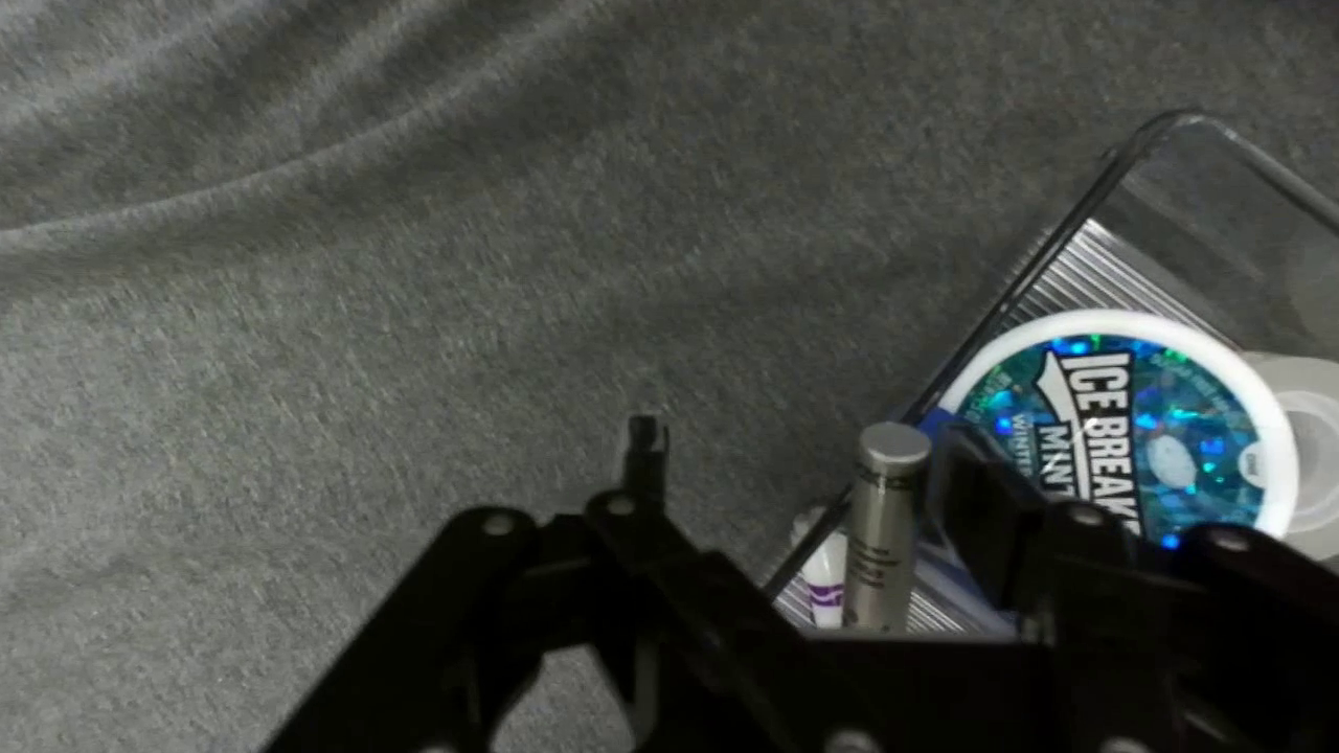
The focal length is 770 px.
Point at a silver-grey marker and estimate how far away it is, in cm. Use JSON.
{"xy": [881, 533], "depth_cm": 16.3}
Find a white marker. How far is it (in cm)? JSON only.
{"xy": [823, 580], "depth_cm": 22.3}
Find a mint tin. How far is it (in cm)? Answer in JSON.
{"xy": [1131, 429], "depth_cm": 18.5}
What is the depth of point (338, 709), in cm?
8.0
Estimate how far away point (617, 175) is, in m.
0.228
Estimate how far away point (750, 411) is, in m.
0.235
